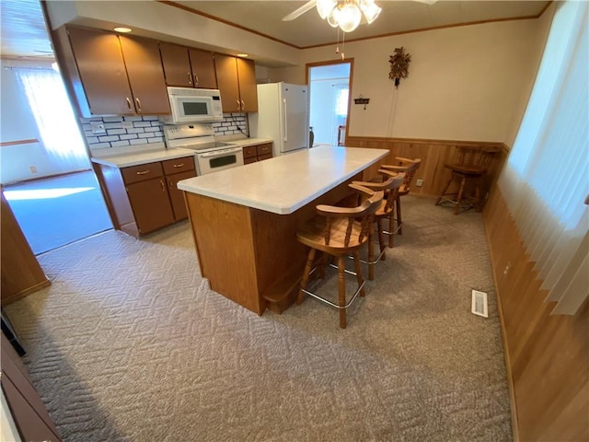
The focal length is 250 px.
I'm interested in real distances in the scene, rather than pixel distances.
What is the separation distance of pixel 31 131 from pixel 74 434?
6621 mm

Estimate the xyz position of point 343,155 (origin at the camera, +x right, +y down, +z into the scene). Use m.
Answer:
(0.51, -0.68, 2.54)

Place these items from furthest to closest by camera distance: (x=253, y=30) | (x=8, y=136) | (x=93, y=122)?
(x=8, y=136) > (x=253, y=30) > (x=93, y=122)

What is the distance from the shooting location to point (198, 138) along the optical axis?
3.79 metres

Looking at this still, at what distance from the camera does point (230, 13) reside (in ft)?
9.41

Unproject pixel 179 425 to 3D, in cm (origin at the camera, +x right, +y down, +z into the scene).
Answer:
(-54, 96, 115)

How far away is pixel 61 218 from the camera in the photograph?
3434 millimetres

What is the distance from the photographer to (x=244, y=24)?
10.6 feet

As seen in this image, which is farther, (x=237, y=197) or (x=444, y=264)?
(x=444, y=264)

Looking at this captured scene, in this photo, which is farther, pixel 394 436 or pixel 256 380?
pixel 256 380

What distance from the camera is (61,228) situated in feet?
10.4

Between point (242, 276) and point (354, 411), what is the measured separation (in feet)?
3.26

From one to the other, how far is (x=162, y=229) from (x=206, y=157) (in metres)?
1.08

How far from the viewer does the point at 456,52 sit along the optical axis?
339 centimetres

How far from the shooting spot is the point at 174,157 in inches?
116

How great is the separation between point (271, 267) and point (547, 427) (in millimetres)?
1455

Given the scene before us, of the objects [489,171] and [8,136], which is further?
[8,136]

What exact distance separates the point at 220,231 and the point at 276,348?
0.83m

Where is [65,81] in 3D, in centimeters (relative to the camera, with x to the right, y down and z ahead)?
(-232, -141, 249)

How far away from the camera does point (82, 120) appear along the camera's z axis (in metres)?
2.69

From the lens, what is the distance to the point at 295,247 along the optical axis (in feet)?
6.36

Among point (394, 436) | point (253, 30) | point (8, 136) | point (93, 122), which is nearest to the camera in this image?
point (394, 436)

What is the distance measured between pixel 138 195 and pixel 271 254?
6.30ft
